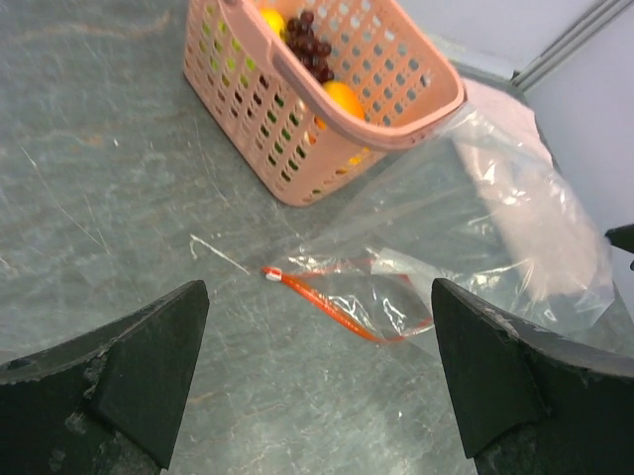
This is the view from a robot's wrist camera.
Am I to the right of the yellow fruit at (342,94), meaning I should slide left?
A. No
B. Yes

A

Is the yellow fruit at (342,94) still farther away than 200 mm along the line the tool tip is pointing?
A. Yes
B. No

A

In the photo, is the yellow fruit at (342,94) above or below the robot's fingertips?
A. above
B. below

A

